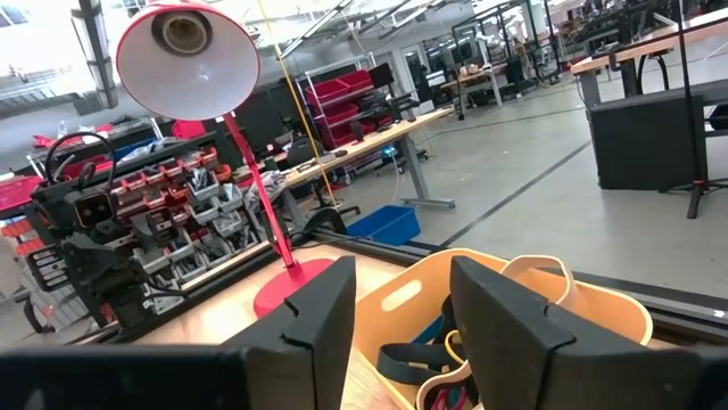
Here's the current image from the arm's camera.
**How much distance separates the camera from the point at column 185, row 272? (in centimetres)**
about 220.1 centimetres

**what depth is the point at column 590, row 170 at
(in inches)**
about 106.4 inches

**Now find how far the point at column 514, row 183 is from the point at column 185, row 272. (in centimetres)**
about 251.5 centimetres

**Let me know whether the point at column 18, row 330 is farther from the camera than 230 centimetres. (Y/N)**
Y

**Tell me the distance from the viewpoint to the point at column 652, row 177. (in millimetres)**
about 2082 millimetres

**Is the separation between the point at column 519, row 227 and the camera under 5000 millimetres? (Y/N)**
Y

